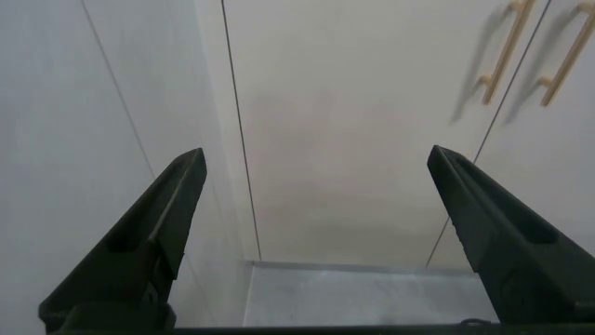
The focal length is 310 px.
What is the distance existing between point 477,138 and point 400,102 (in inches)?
5.88

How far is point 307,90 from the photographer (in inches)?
16.77

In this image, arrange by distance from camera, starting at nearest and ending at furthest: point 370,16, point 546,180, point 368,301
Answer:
point 370,16 < point 546,180 < point 368,301

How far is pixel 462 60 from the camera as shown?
39.8 cm

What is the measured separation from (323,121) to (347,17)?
150mm

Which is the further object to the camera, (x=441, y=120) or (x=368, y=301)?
(x=368, y=301)

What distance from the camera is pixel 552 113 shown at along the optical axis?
44.6cm

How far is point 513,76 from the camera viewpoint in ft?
1.354

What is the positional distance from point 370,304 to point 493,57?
1.985 feet

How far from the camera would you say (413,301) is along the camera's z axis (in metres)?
0.753

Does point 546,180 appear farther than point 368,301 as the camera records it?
No

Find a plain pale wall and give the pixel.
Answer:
(74, 112)

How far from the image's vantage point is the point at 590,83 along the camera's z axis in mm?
414

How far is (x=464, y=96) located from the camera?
0.433m

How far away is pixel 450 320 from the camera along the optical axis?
28.72 inches

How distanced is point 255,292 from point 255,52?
594 mm

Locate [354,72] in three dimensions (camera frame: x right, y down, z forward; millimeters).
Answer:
(79, -132, 409)

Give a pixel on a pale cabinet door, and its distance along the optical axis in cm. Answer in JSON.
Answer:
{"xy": [353, 140], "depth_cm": 48.6}

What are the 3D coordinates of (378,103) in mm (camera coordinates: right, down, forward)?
(121, -97, 443)
